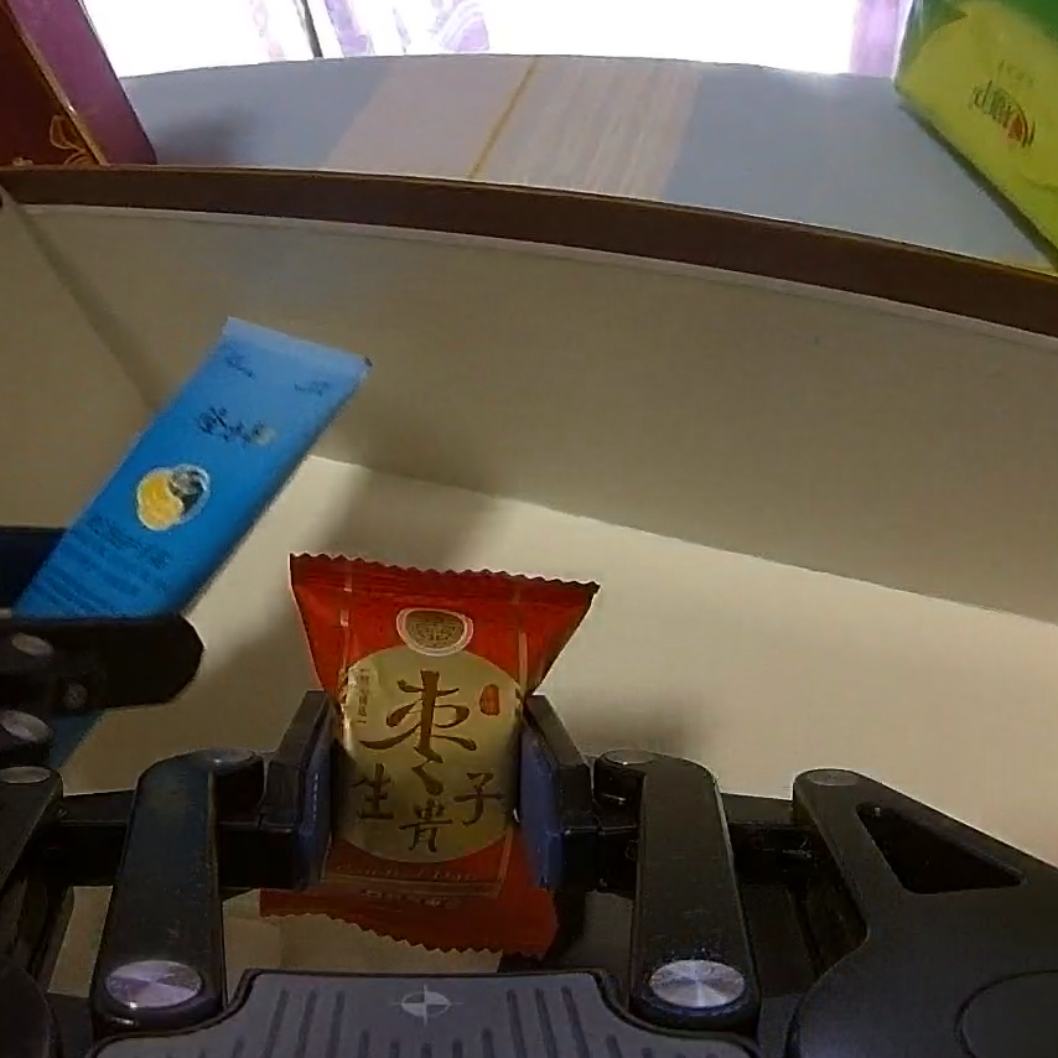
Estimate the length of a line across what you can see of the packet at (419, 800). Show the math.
True size ~ 5.5 cm
Edge pixels: (405, 941), (443, 572)
Size in the image = sqrt((443 - 405)**2 + (941 - 572)**2) = 371 px
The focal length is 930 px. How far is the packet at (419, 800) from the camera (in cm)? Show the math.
Depth = focal length * true size / size in the image = 930 * 5.5 / 371 = 13.8 cm
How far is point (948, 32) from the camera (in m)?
0.275
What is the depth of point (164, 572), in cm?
18.5
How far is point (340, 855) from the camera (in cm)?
12.1
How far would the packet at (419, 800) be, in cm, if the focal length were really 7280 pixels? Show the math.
Depth = focal length * true size / size in the image = 7280 * 5.5 / 371 = 107.9 cm
